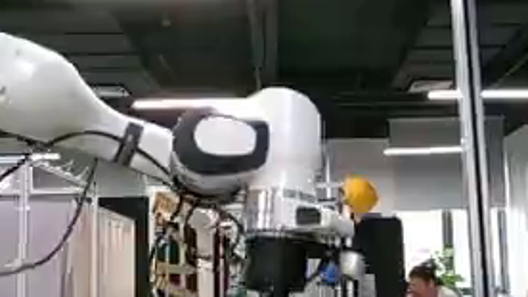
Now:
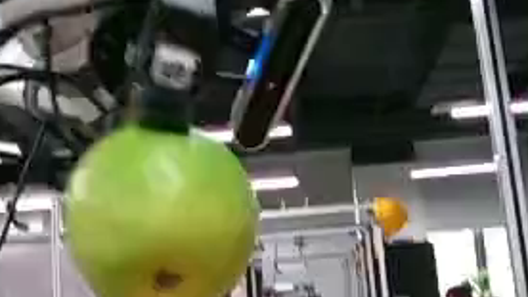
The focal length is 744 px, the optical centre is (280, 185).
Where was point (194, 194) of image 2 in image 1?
moved
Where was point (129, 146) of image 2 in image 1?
moved
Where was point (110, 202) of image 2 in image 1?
moved
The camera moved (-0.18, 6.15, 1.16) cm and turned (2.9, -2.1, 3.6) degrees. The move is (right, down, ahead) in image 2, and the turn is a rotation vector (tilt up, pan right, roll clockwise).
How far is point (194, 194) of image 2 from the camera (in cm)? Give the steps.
Match in image 1: it moved, so can't triangulate
Estimated depth ~ 33.4 cm
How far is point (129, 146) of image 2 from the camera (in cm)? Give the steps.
Match in image 1: it moved, so can't triangulate
Estimated depth ~ 34.0 cm
